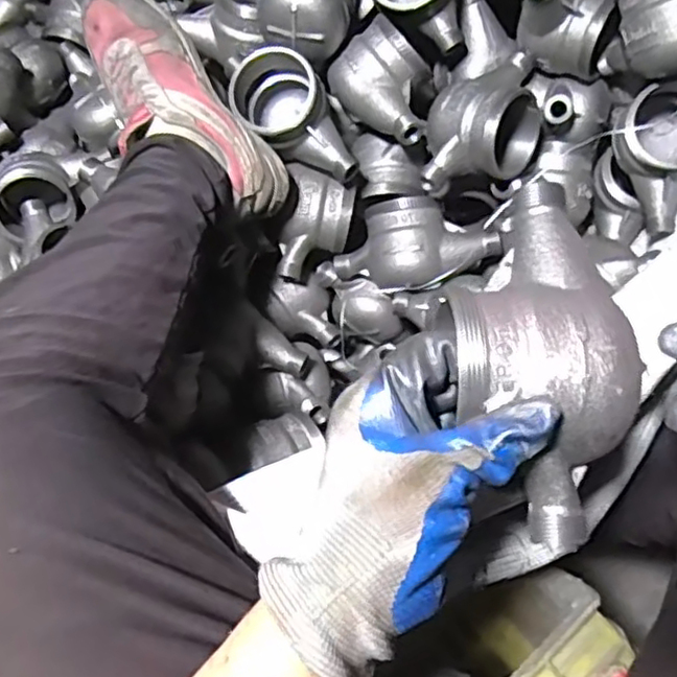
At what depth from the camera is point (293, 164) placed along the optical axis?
2.102ft

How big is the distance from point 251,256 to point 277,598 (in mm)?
469

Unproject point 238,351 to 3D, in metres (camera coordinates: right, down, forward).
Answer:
(-0.089, 0.012, 0.615)

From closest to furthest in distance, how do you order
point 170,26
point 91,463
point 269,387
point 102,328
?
point 91,463 → point 102,328 → point 170,26 → point 269,387

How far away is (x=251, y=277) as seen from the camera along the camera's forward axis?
685mm

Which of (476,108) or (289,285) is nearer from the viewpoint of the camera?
(476,108)

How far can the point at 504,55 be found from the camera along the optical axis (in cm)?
65.5

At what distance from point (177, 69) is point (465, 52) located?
0.913ft

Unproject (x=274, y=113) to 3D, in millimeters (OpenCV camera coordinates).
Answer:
(-61, -214, 655)

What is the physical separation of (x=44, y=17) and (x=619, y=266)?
0.712 meters

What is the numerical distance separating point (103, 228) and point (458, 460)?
0.282m

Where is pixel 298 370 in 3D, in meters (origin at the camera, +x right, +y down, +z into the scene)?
(-0.037, 0.030, 0.640)

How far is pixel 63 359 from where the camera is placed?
0.331 meters

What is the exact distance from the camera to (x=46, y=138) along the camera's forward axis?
743 mm

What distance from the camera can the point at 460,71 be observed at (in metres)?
0.673

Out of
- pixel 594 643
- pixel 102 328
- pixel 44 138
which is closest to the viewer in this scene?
pixel 102 328

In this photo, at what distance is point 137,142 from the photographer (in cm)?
52.8

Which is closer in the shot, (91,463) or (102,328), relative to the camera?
(91,463)

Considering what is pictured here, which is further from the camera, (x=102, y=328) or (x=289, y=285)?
(x=289, y=285)

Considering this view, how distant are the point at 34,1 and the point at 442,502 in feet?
2.777

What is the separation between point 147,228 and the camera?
1.456 ft

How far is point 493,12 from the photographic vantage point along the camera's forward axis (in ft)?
2.136

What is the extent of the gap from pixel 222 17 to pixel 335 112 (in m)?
0.142
